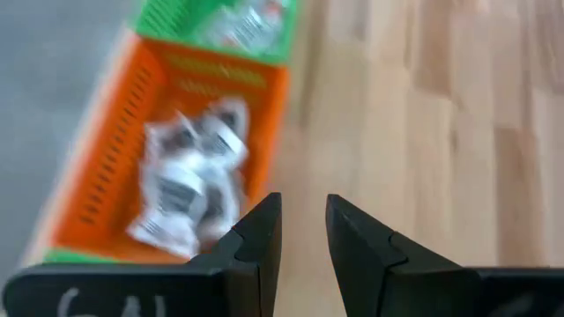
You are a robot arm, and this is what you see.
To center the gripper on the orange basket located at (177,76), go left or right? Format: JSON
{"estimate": "left"}
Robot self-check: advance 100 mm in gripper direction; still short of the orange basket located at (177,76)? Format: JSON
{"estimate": true}
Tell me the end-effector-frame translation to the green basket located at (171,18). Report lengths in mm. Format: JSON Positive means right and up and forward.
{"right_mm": -105, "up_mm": 87, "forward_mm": 169}
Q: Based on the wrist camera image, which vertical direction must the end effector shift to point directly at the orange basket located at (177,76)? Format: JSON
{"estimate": "up"}
